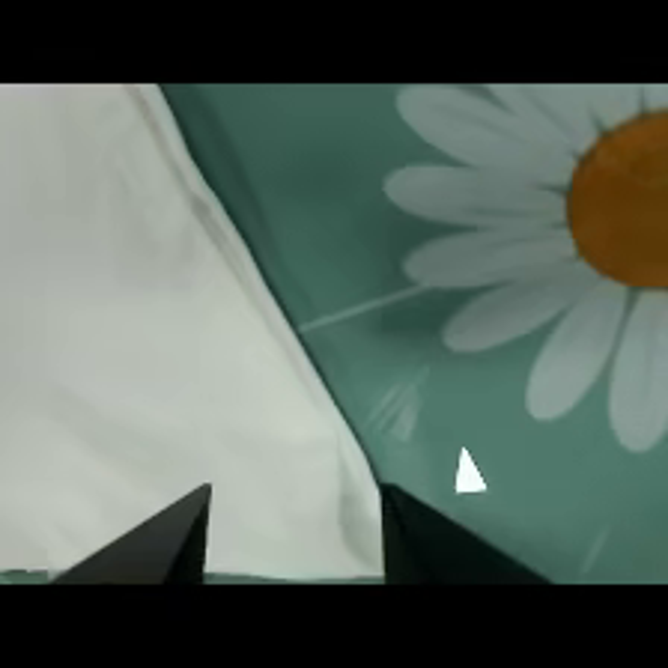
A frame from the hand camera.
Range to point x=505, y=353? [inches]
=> 7.2 in
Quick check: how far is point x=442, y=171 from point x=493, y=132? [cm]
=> 1.5 cm
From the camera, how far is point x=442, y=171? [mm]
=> 165 mm
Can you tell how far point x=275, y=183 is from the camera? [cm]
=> 19.2 cm
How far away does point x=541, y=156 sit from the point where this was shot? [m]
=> 0.151 m
